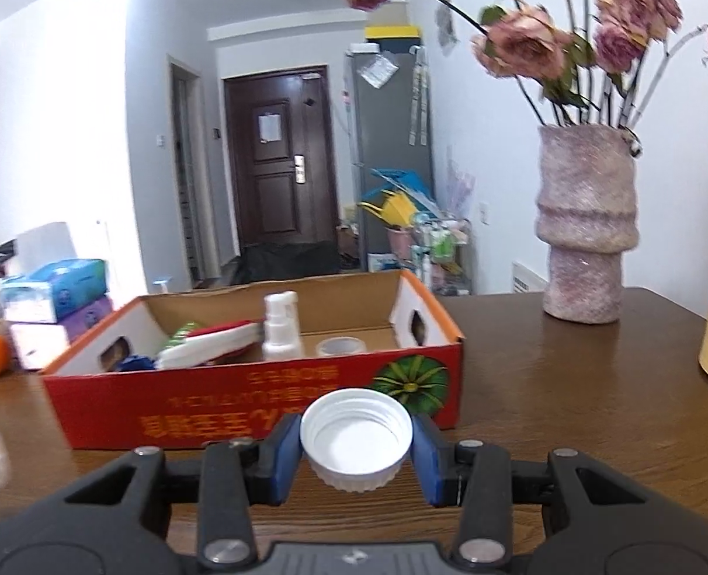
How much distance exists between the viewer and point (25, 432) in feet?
1.044

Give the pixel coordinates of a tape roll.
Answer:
(339, 347)

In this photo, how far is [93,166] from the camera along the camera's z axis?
2458mm

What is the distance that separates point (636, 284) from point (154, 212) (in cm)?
299.8

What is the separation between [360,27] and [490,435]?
4823 millimetres

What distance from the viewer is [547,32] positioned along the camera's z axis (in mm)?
296

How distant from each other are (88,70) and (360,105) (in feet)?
6.337

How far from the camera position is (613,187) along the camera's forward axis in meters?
0.423

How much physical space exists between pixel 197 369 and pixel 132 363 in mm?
134

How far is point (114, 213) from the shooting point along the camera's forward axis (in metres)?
2.550

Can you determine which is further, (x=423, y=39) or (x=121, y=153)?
(x=423, y=39)

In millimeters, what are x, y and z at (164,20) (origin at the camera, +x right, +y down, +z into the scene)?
(-1562, -2260, 2873)

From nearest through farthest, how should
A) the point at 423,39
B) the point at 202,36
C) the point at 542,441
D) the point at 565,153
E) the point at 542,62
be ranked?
1. the point at 542,441
2. the point at 542,62
3. the point at 565,153
4. the point at 423,39
5. the point at 202,36

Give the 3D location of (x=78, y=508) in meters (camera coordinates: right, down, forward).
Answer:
(-0.047, 0.037, 0.056)

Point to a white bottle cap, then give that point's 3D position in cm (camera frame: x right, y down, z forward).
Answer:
[356,437], at (0.1, 4.5, 12.5)

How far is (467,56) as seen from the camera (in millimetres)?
1785

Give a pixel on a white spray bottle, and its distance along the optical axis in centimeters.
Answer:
(281, 324), 32.6 centimeters

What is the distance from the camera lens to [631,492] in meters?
0.065

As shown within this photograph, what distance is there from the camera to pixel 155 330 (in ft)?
1.606

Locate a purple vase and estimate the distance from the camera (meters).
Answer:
(586,227), 0.446 meters

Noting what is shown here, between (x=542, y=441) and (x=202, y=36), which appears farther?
(x=202, y=36)
